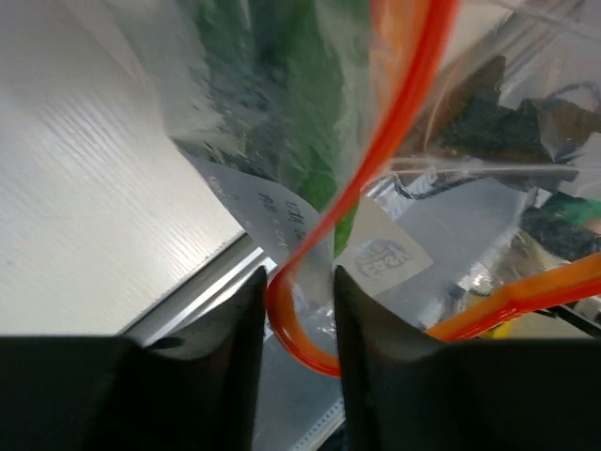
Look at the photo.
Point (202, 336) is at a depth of 7.9 centimeters.
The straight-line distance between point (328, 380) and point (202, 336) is 56.6 centimeters.
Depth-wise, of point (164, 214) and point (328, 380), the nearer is point (164, 214).
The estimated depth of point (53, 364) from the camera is 3.3 centimeters.
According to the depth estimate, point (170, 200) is 26.0 centimeters from the camera.
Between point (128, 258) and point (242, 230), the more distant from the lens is point (242, 230).
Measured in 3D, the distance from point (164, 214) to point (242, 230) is 7.5 centimeters.
